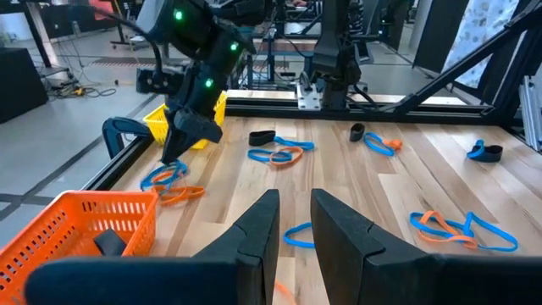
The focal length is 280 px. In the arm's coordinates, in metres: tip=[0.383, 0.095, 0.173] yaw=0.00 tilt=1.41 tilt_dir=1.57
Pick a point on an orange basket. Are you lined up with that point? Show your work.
Orange basket: pixel (83, 212)
Going straight down, the gripper lands: below the picture
Offset right in the picture ≈ -0.234 m
Offset up in the picture ≈ 0.157 m
Picture right, in the arm's axes = (cos(yaw), sin(yaw)) = (cos(0.00), sin(0.00)) = (1.000, 0.000)
Picture up, in the arm's axes = (-sin(yaw), cos(yaw)) = (0.000, 1.000)
Move = offset right * picture right + offset up * picture up = -0.234 * (1.000, 0.000) + 0.157 * (0.000, 1.000) = (-0.234, 0.157) m
Target = tip + move = (0.383, 0.095) + (-0.234, 0.157) = (0.149, 0.252) m
Distance to move = sqrt((-0.234)^2 + 0.157^2) = 0.282 m
Lined up (within 0.02 m)? 0.282 >= 0.02, so no
